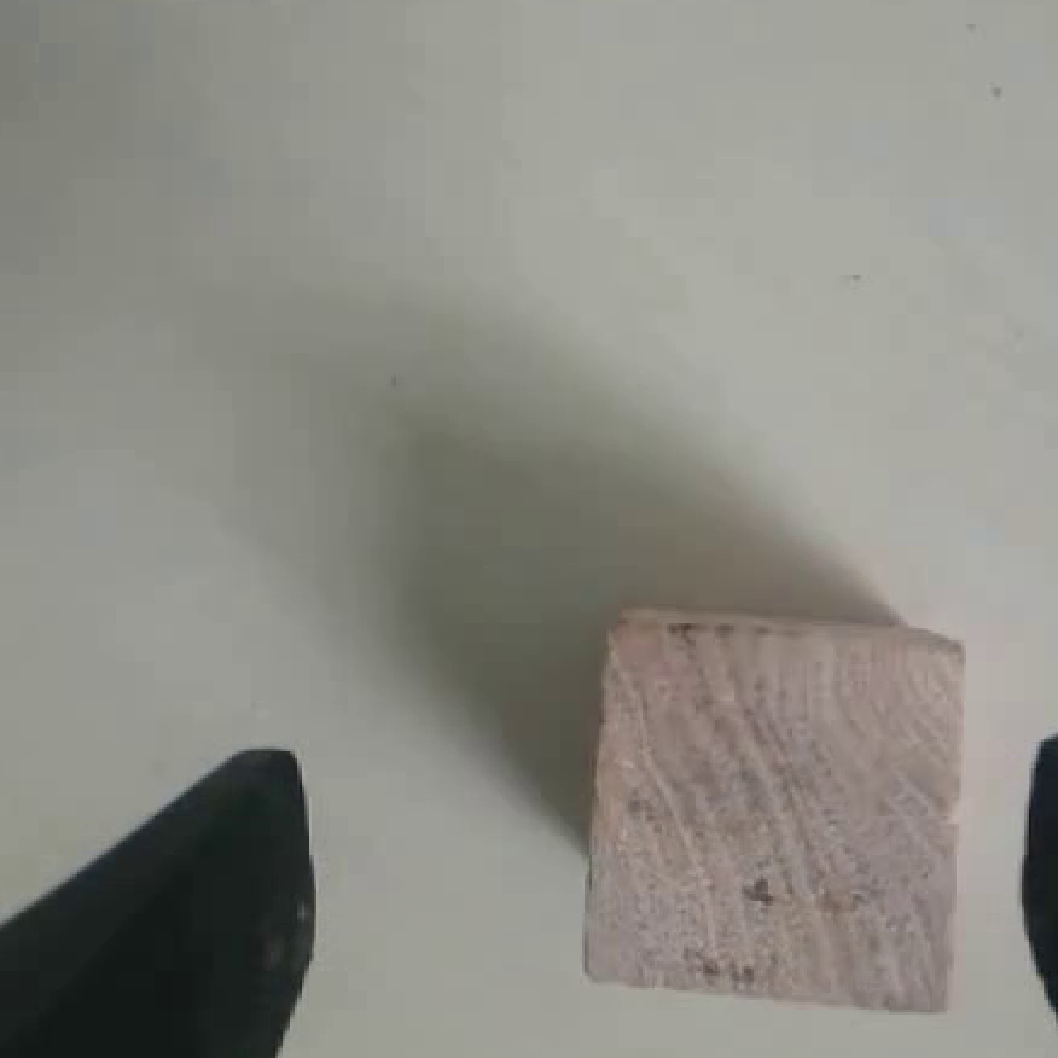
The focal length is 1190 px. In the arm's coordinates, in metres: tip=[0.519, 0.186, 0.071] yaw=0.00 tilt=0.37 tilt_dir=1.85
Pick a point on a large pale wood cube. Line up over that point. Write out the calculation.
Large pale wood cube: pixel (779, 757)
Spot straight below the gripper: (691, 746)
Gap right in the picture ≈ 0.012 m
Gap up in the picture ≈ -0.001 m
Picture right, in the arm's axes = (cos(yaw), sin(yaw)) = (cos(0.00), sin(0.00)) = (1.000, 0.000)
Picture up, in the arm's axes = (-sin(yaw), cos(yaw)) = (0.000, 1.000)
Move = gap right * picture right + gap up * picture up = 0.012 * (1.000, 0.000) + (-0.001) * (0.000, 1.000) = (0.012, -0.001) m
New position = tip + move = (0.519, 0.186) + (0.012, -0.001) = (0.531, 0.185) m
Distance to move = sqrt(0.012^2 + (-0.001)^2) = 0.012 m
Lined up before moving (within 0.02 m)? 0.012 < 0.02, so yes
